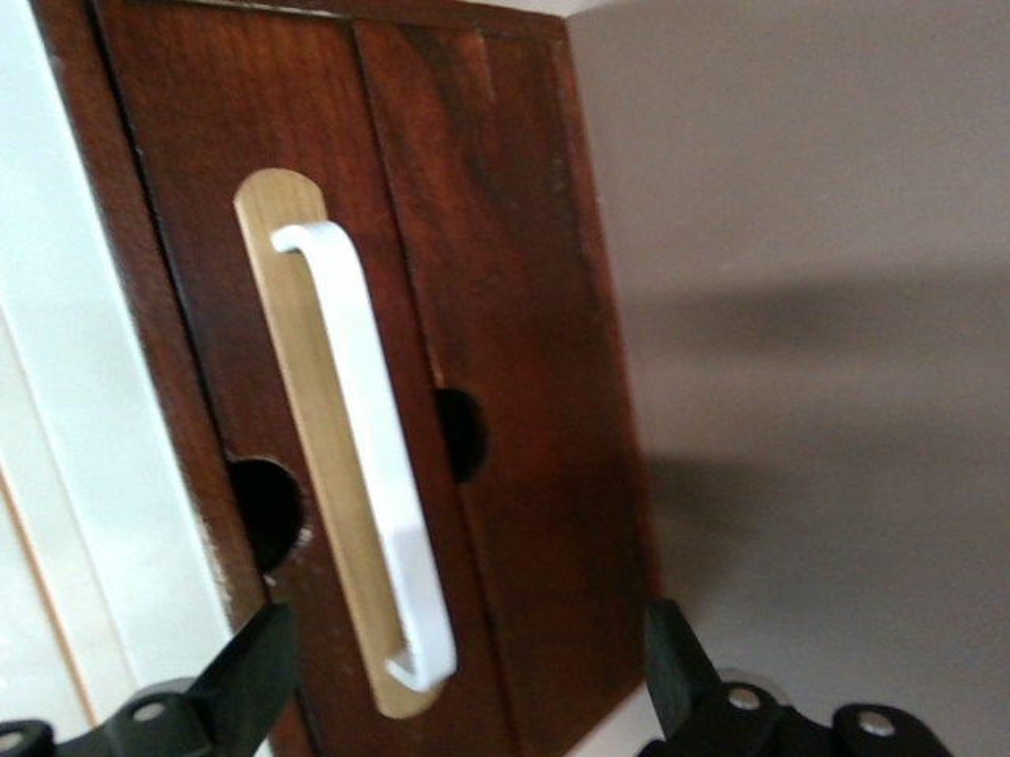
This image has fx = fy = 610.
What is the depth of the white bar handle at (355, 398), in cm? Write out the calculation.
Real span: about 16.2 cm
Edge pixels: (309, 225), (433, 686)
Span in pixels = sqrt((433 - 309)^2 + (686 - 225)^2) = 477 px
Depth = focal length * real span / span in pixels = 610 * 16.2 / 477 = 20.7 cm
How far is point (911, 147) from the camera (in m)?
0.194
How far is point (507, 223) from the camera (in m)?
0.266
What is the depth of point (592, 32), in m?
0.272
